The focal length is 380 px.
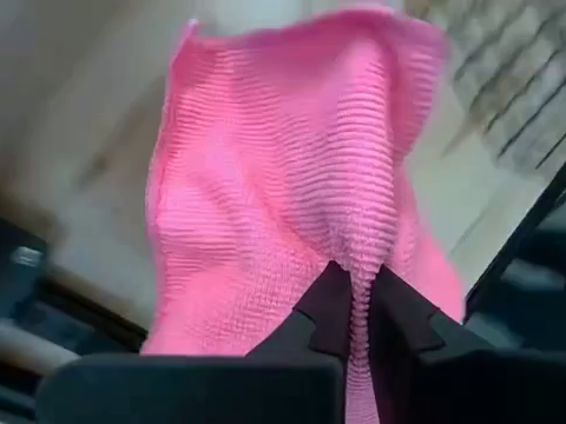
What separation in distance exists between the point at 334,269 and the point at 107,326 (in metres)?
0.195

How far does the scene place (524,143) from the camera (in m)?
0.331

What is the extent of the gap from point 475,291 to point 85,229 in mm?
330

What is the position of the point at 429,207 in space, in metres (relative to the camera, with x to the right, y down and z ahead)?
(0.124, -0.004, 0.311)

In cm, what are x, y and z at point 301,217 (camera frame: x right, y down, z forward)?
(0.6, 0.2, 11.8)

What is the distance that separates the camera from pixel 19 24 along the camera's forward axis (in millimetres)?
202

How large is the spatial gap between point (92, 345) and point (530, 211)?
1.259ft

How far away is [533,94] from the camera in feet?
1.059

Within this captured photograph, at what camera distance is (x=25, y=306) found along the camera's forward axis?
0.217 m

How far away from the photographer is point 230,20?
23.1cm

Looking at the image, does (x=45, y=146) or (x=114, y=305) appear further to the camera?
(x=114, y=305)

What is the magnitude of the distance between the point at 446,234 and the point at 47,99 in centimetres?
30.0

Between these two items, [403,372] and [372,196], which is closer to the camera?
[403,372]

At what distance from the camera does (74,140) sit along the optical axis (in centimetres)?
22.1

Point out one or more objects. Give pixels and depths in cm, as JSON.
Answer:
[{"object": "pink towel", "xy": [356, 265], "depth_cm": 9.2}]

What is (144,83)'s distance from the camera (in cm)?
22.5

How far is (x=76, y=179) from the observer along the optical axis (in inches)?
8.88

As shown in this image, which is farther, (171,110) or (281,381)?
(171,110)
